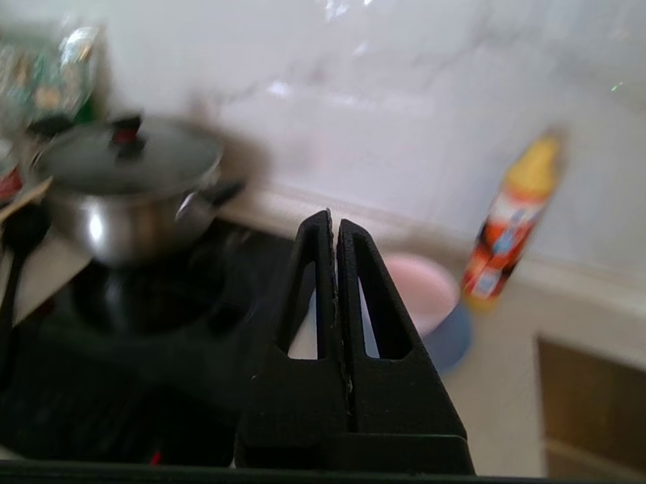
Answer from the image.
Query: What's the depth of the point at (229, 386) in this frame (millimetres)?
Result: 497 mm.
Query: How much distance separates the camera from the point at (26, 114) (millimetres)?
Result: 815 mm.
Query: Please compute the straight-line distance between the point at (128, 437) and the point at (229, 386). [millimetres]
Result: 118 mm.
